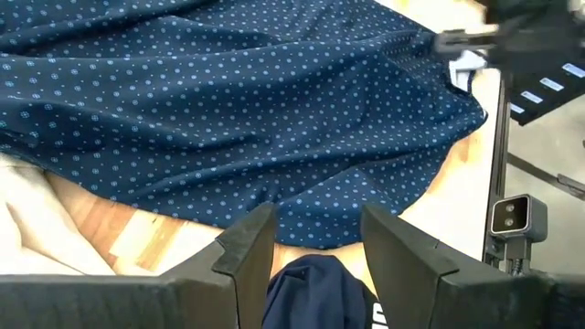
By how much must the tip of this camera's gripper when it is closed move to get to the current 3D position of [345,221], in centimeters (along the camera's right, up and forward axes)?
(4.1, -3.6, 18.9)

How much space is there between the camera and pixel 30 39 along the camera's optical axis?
0.302 metres

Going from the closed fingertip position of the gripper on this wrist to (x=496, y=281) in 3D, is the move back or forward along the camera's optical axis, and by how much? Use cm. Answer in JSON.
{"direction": "back", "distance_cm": 6.4}

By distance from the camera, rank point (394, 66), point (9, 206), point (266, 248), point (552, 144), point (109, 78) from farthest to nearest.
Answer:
1. point (552, 144)
2. point (394, 66)
3. point (109, 78)
4. point (9, 206)
5. point (266, 248)

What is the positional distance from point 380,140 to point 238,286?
318mm

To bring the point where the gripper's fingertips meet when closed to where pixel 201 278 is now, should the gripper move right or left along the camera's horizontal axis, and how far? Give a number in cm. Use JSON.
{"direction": "left", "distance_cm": 2.8}

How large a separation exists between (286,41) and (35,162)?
0.288 metres

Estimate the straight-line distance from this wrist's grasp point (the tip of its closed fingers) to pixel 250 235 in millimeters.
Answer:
40

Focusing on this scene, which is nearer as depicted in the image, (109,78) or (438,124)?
(109,78)

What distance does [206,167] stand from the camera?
29.2 cm

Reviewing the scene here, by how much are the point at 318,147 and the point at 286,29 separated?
0.175 meters

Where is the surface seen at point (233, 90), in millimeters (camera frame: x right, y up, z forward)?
(-64, 80, 308)

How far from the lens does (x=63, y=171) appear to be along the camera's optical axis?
0.260 m

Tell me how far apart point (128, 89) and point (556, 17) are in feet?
1.344

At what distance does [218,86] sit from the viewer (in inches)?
11.91

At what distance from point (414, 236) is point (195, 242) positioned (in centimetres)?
23.9

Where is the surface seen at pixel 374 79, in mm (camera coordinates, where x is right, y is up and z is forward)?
(99, 110, 368)

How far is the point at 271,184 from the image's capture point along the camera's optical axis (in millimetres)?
304

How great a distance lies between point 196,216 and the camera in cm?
27.9

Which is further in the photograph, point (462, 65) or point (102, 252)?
point (462, 65)

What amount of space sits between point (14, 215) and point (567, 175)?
2.155 metres

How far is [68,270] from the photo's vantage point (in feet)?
0.736

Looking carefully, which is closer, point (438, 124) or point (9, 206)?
point (9, 206)

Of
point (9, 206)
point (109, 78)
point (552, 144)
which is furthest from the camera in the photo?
point (552, 144)

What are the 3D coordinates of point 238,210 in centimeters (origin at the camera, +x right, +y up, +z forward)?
(-5.5, -4.2, 28.7)

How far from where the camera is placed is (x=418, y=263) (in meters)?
0.067

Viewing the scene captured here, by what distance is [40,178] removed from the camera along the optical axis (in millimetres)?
249
